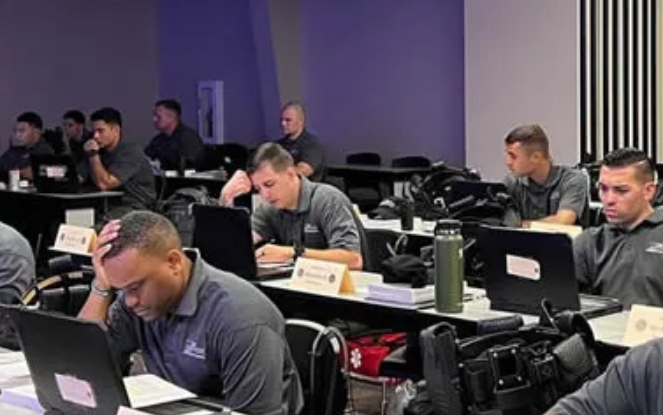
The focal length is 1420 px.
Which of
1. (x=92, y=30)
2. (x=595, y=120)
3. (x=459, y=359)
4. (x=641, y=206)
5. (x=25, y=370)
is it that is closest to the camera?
(x=459, y=359)

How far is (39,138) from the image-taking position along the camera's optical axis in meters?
12.9

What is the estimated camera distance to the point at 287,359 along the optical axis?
3267mm

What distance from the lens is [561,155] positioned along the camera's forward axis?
10.4 metres

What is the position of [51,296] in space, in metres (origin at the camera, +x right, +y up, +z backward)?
(-0.96, -0.31, -4.95)

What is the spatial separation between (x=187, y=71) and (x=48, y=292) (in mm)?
10699

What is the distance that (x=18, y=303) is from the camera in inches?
175

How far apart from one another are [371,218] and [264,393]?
4165mm

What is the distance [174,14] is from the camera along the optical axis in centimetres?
1557

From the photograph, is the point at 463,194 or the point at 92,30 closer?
the point at 463,194

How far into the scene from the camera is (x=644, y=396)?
8.13ft

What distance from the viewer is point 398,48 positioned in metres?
12.9

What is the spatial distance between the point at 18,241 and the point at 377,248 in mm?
2044

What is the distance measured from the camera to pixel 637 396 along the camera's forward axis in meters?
2.48

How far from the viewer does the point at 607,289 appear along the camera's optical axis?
15.2 feet

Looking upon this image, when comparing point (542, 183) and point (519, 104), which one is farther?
point (519, 104)

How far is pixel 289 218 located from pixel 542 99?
4931 mm

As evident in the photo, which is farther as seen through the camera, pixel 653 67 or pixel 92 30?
pixel 92 30

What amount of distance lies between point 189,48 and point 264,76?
1.54 meters

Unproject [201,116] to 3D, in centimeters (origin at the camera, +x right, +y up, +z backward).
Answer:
(-136, 94, -1509)

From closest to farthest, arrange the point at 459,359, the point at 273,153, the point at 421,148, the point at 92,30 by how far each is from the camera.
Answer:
the point at 459,359 < the point at 273,153 < the point at 421,148 < the point at 92,30

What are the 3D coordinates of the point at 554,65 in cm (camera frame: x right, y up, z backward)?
(164, 104, -1045)

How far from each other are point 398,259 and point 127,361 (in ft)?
4.71
